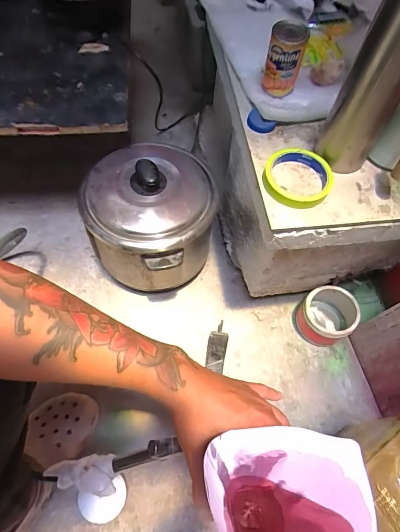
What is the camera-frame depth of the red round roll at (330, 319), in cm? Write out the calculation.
Opposite edges: (292, 316), (360, 316)
Physical size across the line of sight ≈ 13.9 cm
Apparent size = 360 − 292 = 68 px
Focal length ≈ 350 px
Depth = focal length × physical size ÷ apparent size = 350 × 13.9 ÷ 68 = 71.5 cm
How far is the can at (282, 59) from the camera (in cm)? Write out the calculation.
Opposite edges: (292, 21), (277, 97)
Physical size across the line of sight ≈ 11.8 cm
Apparent size = √((292 − 277)² + (97 − 21)²) = 77 px
Depth = focal length × physical size ÷ apparent size = 350 × 11.8 ÷ 77 = 53.6 cm
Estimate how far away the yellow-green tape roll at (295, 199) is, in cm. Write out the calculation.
Opposite edges: (262, 178), (333, 178)
Physical size across the line of sight ≈ 9.7 cm
Apparent size = 333 − 262 = 71 px
Depth = focal length × physical size ÷ apparent size = 350 × 9.7 ÷ 71 = 47.8 cm
